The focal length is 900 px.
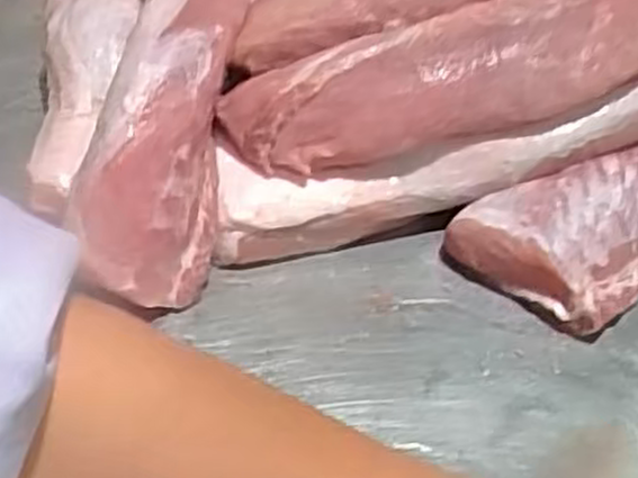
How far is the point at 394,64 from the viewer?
0.72 metres

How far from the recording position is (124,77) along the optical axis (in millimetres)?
684

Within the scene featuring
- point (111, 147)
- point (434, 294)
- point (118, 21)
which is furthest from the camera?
point (118, 21)

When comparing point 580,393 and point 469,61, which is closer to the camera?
point 580,393

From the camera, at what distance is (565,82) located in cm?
73.5

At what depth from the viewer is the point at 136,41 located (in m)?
0.71

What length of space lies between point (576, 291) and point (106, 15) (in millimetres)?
470

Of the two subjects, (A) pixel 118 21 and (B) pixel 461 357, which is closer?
(B) pixel 461 357

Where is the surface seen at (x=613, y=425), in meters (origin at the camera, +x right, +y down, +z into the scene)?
(0.205, 0.130, 0.637)

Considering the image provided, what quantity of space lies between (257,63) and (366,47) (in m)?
0.09

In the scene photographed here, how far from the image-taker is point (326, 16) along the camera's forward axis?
73.7 cm

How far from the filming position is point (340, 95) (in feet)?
2.32

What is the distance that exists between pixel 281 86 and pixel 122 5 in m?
0.20

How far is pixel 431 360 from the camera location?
674 mm

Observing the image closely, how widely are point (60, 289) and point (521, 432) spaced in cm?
45.2

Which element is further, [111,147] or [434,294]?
[434,294]

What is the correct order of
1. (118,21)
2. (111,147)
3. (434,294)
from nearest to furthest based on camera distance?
(111,147) → (434,294) → (118,21)

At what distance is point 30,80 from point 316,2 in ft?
1.09

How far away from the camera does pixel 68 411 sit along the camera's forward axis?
0.26 m

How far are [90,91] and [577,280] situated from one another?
0.43 meters

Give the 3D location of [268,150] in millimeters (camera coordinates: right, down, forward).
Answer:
(-41, -71, 719)

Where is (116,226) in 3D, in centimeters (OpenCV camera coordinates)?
(-14.5, -0.9, 64.1)

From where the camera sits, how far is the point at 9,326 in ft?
0.77
